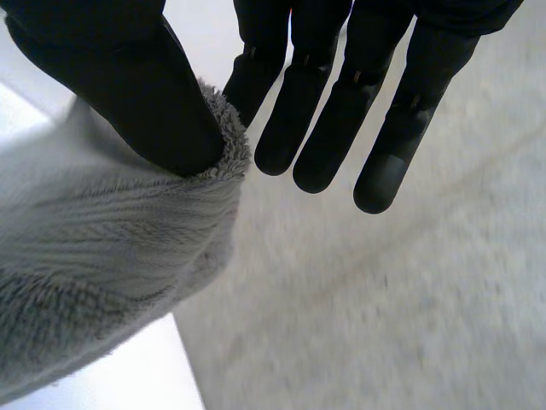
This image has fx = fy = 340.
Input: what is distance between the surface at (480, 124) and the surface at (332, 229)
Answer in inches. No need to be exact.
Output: 15 inches
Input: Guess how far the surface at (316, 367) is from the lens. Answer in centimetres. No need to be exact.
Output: 61 centimetres
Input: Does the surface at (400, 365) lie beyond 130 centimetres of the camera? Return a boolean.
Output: false
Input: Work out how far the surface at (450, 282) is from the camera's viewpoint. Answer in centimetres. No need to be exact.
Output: 60 centimetres
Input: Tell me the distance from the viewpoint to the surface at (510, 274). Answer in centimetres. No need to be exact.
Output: 58 centimetres
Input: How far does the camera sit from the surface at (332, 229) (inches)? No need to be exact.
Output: 28 inches
